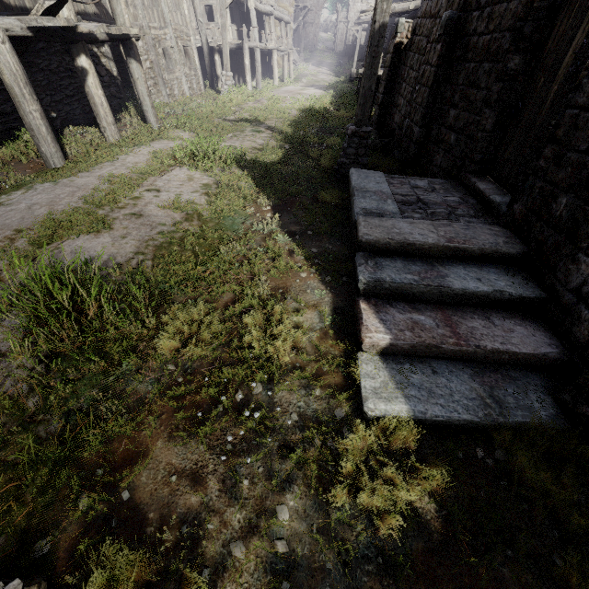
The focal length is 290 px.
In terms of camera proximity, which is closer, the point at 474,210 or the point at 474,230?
the point at 474,230

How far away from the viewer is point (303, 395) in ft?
10.2

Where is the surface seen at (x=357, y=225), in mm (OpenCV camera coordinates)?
(963, -1048, 4500)

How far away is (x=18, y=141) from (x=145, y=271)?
276 inches

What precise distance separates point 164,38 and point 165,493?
63.0 feet

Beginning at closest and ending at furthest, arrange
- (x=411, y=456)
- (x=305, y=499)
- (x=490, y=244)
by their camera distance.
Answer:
(x=305, y=499) < (x=411, y=456) < (x=490, y=244)

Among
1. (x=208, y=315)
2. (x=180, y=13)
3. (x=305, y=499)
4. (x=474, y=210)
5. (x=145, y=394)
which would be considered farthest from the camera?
(x=180, y=13)

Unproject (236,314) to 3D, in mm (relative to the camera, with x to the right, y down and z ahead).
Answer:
(-761, 262, 3895)

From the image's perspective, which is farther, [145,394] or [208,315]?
[208,315]

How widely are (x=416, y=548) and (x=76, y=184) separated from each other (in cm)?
776

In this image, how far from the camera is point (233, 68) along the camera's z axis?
888 inches

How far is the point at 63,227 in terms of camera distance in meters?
4.76

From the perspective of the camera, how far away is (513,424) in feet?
9.43

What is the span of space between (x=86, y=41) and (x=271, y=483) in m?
10.9

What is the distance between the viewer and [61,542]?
83.7 inches

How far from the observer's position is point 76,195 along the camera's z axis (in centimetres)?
566

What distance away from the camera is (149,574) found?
1.98m

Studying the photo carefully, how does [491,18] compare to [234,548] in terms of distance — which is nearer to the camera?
[234,548]

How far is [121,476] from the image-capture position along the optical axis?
248 centimetres

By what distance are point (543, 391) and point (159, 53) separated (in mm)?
18822

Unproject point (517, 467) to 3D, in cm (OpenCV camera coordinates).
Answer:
(197, 152, 260)

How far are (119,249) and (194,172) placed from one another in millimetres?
3456

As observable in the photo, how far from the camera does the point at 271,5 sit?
922 inches
